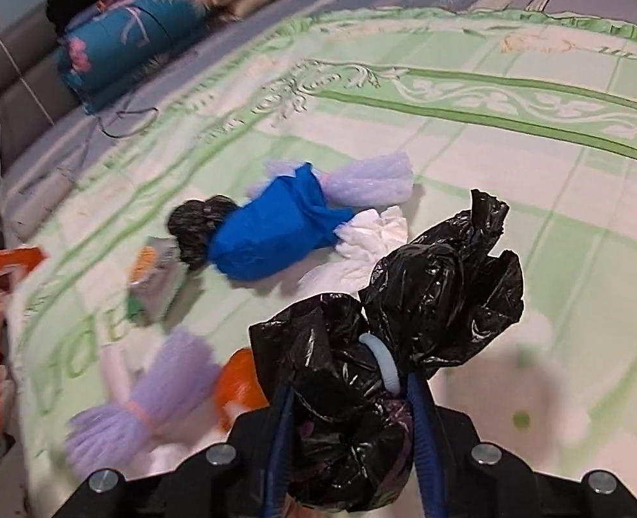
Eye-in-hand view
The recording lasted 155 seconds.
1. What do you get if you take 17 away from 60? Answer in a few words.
It's 43
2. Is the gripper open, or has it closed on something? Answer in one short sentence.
It is closed on the thing it is holding.
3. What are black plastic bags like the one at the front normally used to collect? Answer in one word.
Rubbish
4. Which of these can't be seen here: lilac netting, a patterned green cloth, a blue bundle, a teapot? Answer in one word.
Teapot
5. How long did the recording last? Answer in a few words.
155 seconds
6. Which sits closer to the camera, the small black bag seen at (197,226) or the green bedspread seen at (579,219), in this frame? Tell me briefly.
Pretty sure it's the green bedspread.
